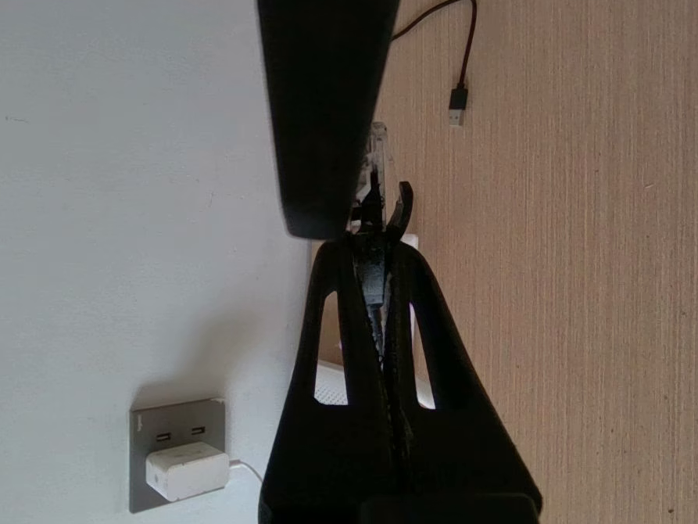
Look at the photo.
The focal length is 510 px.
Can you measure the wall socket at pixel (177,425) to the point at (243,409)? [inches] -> Roughly 2.8 inches.
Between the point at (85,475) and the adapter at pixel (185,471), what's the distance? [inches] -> My estimate is 3.3 inches.
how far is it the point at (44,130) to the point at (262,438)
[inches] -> Best guess: 13.1 inches.
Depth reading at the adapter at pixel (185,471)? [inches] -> The camera is 15.1 inches from the adapter at pixel (185,471).
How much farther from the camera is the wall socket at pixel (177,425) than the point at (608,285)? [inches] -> Something like 4.4 inches.
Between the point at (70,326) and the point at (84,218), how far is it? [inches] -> Around 3.4 inches, point to point.
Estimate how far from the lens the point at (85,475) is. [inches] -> Close to 15.4 inches.
